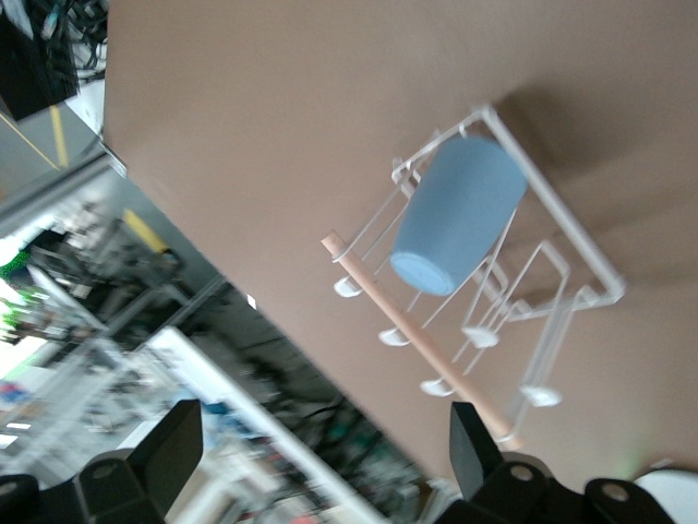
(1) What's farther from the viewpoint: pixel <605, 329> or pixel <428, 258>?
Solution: pixel <605, 329>
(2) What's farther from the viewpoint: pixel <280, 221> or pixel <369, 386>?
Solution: pixel <369, 386>
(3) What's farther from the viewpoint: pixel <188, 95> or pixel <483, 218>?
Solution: pixel <188, 95>
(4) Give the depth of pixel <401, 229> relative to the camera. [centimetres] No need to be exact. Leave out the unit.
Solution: 32
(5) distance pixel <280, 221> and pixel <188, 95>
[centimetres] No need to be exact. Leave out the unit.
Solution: 22
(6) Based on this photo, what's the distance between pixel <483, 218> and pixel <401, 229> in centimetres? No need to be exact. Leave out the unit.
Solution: 6
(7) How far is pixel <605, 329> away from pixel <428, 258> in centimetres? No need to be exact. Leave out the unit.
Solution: 29
